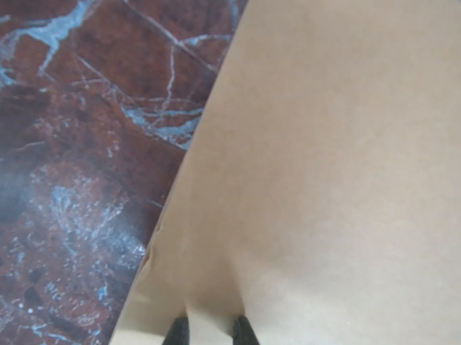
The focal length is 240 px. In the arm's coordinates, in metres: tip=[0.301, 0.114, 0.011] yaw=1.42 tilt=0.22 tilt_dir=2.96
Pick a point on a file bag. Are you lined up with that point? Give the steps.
File bag: pixel (352, 165)
Spot straight below the gripper: (211, 329)
Offset right in the image ≈ 0.046 m
Offset up in the image ≈ 0.062 m
Image right, in the arm's axes = (cos(yaw), sin(yaw)) = (cos(1.42), sin(1.42)) = (0.150, 0.989)
Image up, in the arm's axes = (-sin(yaw), cos(yaw)) = (-0.989, 0.150)
Move = offset right × image right + offset up × image up = 0.046 × (0.150, 0.989) + 0.062 × (-0.989, 0.150) = (-0.054, 0.055) m
Target = tip + move = (0.301, 0.114) + (-0.054, 0.055) = (0.247, 0.169) m
Length of the move = √((-0.054)² + 0.055²) = 0.077 m
Lined up (within 0.02 m)? 0.077 ≥ 0.02, so no
